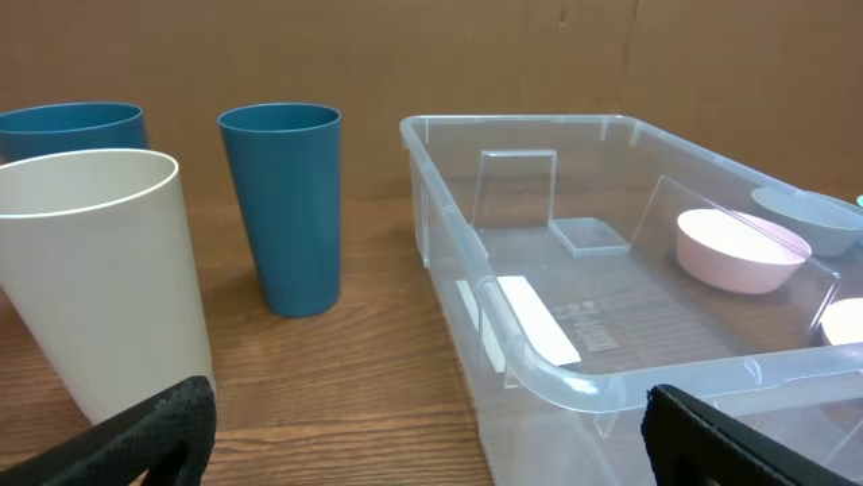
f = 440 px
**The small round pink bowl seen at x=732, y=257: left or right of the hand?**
right

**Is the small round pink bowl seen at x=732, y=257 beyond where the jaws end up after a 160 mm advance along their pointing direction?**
Yes

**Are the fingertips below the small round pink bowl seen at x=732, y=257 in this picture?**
Yes

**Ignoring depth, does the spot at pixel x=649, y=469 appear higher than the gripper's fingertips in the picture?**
No

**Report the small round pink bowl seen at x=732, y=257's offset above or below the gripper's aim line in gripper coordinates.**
Down by 101 mm

